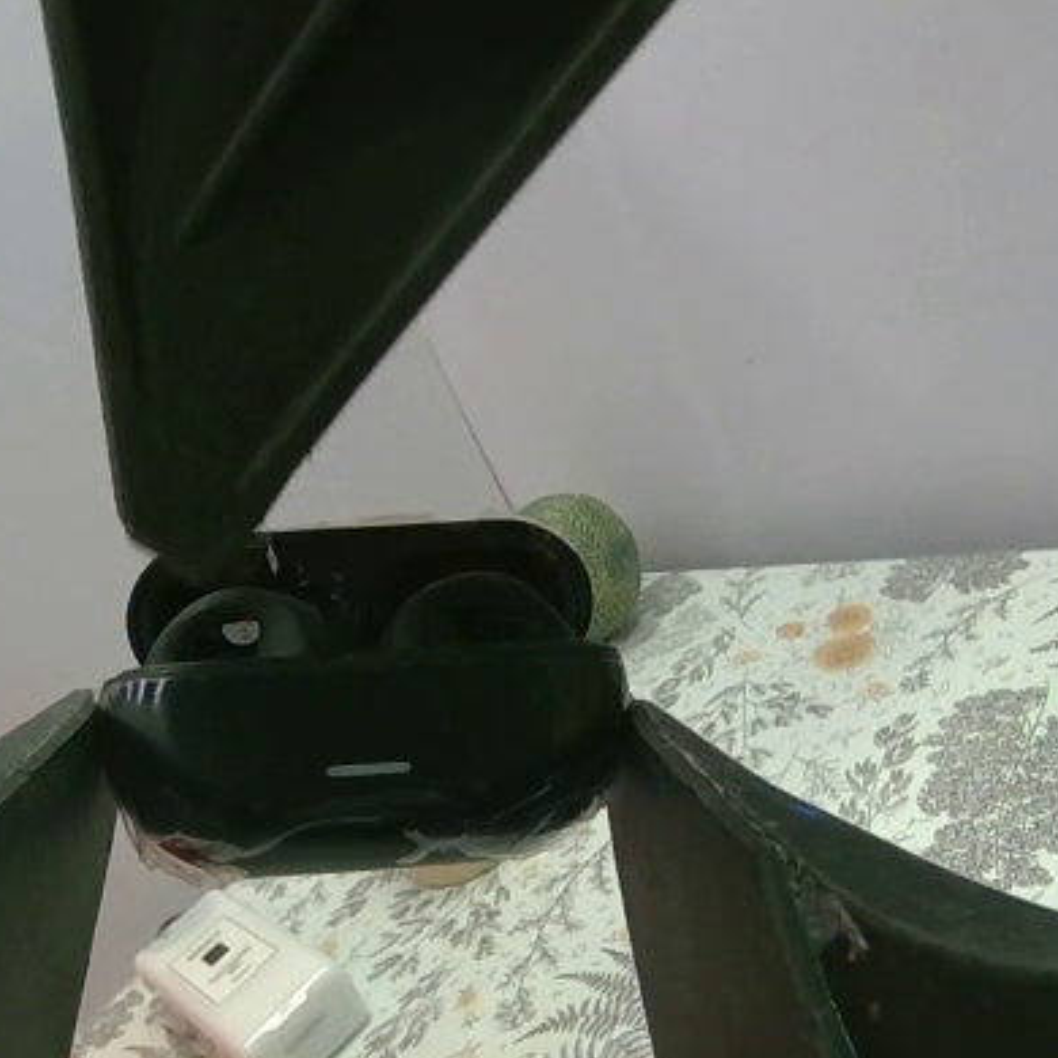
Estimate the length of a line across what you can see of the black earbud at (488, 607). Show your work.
Physical span ~ 2.1 cm
Opposite edges: (398, 613), (552, 604)
Apparent span = sqrt((552 - 398)**2 + (613 - 604)**2) = 154 px
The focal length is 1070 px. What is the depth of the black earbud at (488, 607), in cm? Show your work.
Depth = focal length * physical span / apparent span = 1070 * 2.1 / 154 = 14.6 cm
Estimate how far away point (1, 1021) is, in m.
0.104
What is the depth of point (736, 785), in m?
0.108
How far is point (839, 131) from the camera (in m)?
0.660
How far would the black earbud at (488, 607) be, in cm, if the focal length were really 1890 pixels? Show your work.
Depth = focal length * physical span / apparent span = 1890 * 2.1 / 154 = 25.8 cm
